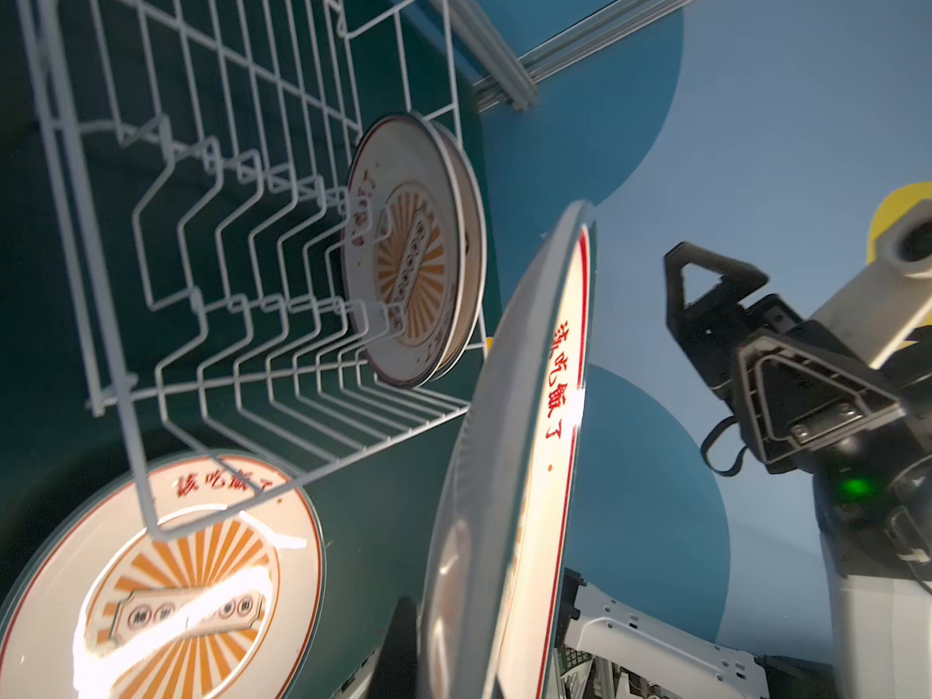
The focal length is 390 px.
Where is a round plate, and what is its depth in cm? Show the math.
Pixel: (128, 617)
Edges: (14, 588), (321, 588)
Size in pixels = 321 − 14 = 307 px
Actual size ≈ 19.2 cm
Depth = focal length × actual size ÷ size in pixels = 390 × 19.2 ÷ 307 = 24.4 cm
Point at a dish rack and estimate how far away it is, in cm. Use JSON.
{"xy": [198, 103], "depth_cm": 27.6}
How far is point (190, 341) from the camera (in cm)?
26.6
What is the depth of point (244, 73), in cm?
30.8
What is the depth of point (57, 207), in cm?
21.7
